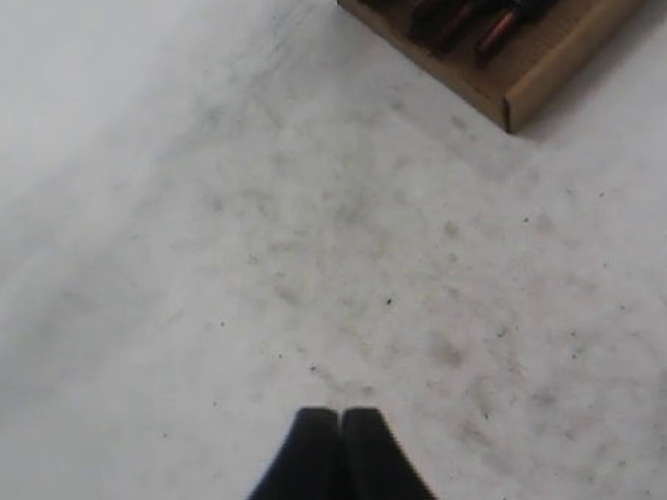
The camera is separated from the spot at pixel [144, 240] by 44.9 cm.
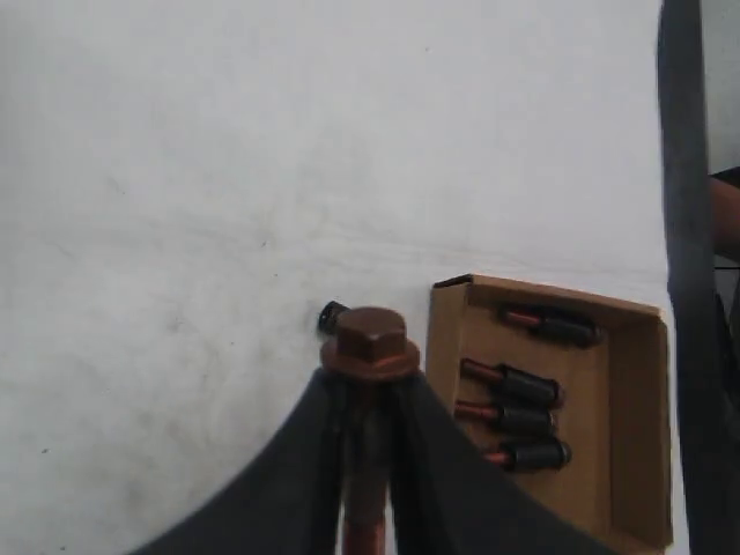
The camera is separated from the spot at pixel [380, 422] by 11.1 cm.
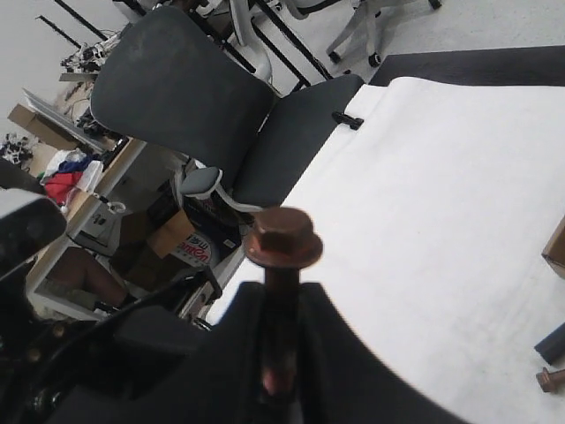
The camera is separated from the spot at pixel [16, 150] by 320.9 cm.
